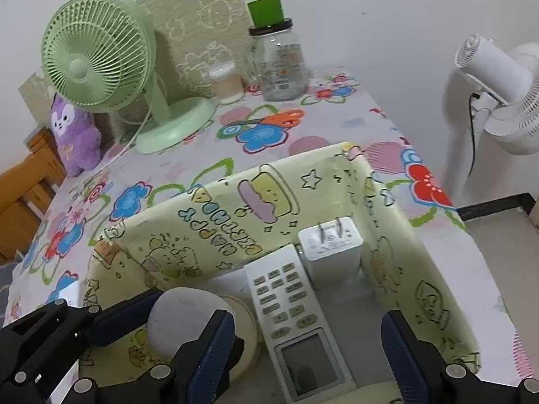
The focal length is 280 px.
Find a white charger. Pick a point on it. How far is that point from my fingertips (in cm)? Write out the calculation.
Where the fingertips would meet: pixel (309, 320), depth ≈ 12.9 cm
White charger: pixel (330, 245), depth ≈ 18.5 cm
Forward = object depth - fingertip depth = 18.5 - 12.9 = 5.6 cm
Right of the fingertips ≈ 1.5 cm
Down from the fingertips ≈ -3.5 cm
Straight-line distance = sqrt(forward^2 + right^2 + down^2) = sqrt(5.6^2 + 1.5^2 + (-3.5)^2) = 6.8 cm
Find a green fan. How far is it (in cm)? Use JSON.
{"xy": [107, 45], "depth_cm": 22.5}
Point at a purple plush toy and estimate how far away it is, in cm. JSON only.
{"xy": [76, 135], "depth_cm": 41.1}
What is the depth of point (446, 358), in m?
0.100
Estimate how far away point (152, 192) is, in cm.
35.2
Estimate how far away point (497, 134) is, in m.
0.469
